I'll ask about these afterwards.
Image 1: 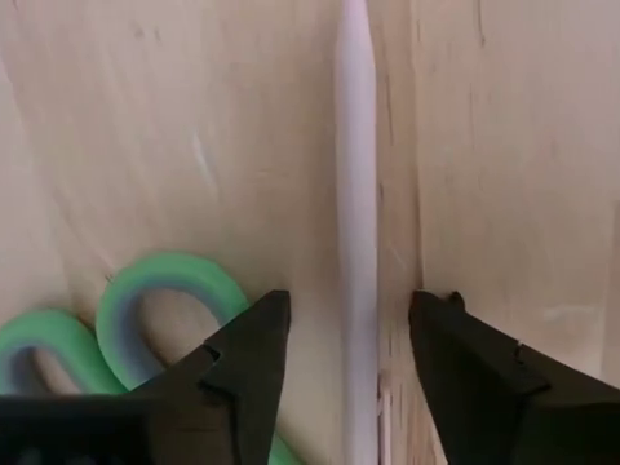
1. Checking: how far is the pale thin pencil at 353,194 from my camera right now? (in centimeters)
roughly 9.0 cm
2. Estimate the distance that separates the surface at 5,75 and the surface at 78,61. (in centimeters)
roughly 1.6 cm
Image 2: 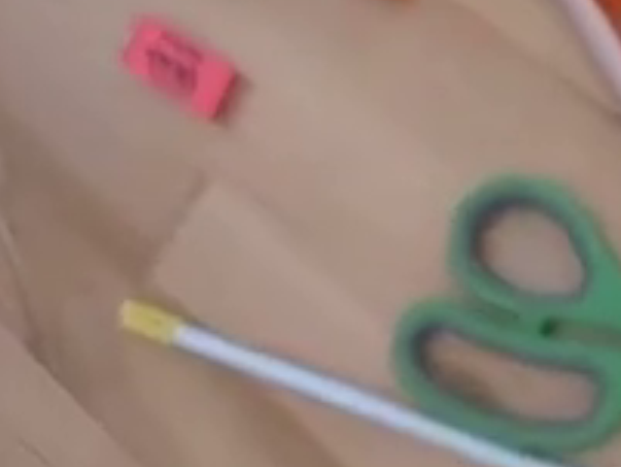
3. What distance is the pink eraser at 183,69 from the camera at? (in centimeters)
roughly 35.5 cm
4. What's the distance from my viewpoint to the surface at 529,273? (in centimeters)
roughly 29.0 cm
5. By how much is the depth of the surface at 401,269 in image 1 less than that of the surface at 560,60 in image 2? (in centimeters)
20.2 cm
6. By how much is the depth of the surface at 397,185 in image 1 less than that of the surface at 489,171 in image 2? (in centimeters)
21.2 cm
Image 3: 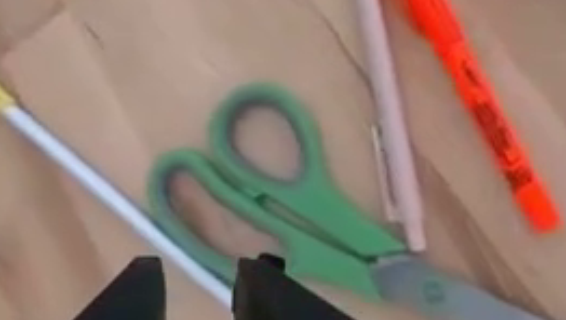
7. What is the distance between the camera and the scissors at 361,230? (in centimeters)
roughly 27.7 cm
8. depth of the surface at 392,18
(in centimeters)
roughly 29.2 cm
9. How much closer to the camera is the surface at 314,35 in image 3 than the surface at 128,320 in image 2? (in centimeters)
5.3 cm
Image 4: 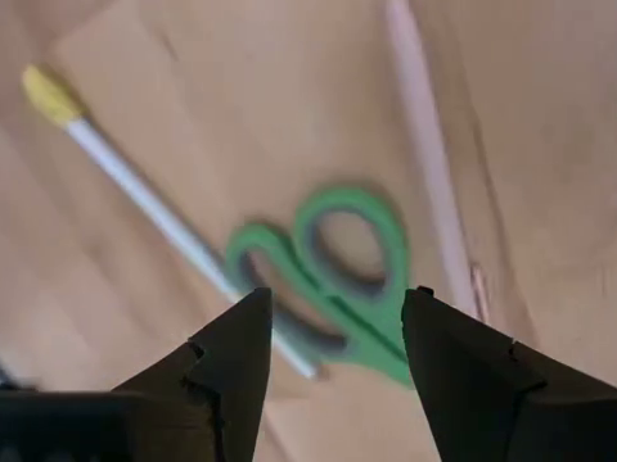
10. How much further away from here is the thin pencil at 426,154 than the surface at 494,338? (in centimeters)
roughly 5.8 cm
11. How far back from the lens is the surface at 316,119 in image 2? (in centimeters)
roughly 33.4 cm
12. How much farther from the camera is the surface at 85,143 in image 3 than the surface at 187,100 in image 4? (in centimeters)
15.5 cm
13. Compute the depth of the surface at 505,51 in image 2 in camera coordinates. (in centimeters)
roughly 30.7 cm
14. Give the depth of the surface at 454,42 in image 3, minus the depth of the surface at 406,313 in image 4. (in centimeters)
17.7 cm
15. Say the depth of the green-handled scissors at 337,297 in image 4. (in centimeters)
roughly 16.5 cm
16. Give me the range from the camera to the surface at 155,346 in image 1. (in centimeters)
roughly 10.9 cm
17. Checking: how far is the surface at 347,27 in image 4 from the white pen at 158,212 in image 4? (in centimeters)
roughly 10.3 cm
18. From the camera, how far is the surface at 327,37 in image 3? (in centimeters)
roughly 29.5 cm
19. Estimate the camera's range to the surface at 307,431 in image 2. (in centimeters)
roughly 31.7 cm
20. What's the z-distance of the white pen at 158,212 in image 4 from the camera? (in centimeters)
roughly 17.3 cm
